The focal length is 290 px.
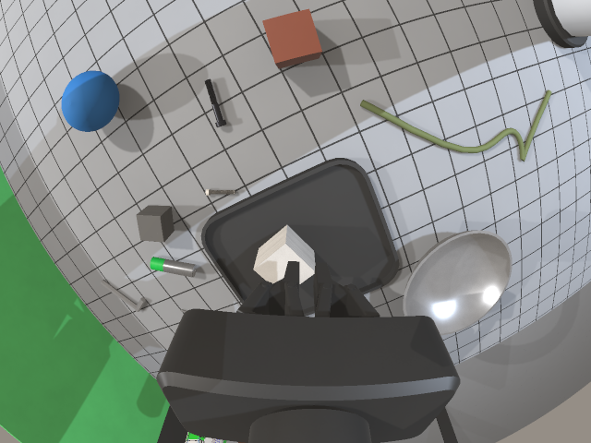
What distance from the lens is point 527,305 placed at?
32.3cm

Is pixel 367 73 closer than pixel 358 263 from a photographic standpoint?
Yes

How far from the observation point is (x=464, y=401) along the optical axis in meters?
1.831

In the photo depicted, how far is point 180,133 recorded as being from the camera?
9.46 inches

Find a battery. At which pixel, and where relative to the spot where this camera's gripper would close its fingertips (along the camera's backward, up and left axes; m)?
[173, 267], offset (-0.082, -0.011, 0.136)

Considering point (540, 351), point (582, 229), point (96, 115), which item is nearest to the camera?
point (96, 115)

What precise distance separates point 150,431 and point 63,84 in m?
0.675

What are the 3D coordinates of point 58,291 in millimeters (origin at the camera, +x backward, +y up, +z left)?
(-435, -141, 480)

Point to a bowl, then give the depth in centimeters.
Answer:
[459,280], 29.6 centimeters

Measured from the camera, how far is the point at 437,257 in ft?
0.930

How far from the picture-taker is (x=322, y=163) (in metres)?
0.246

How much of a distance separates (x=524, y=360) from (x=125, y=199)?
2.752m

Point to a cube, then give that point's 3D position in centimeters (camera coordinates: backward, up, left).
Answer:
[293,38], at (-17.9, 13.1, 0.2)

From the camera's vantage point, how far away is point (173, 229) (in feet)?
0.903

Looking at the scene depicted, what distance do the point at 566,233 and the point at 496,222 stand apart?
0.151 meters

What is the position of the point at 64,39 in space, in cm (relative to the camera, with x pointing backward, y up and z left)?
(-19.3, 19.4, 24.7)

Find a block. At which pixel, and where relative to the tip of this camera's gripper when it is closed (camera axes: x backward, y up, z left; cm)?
(282, 253), offset (-4.1, 1.0, 1.9)

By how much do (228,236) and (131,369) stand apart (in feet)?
1.675

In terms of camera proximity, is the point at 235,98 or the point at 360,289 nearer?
the point at 235,98

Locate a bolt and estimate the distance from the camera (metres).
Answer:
(221, 192), 0.258 metres

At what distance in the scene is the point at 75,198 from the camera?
0.871 feet

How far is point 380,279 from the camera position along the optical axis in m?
0.295

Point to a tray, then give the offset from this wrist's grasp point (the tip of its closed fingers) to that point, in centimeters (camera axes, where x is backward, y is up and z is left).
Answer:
(319, 218), offset (-6.9, 4.0, -1.5)
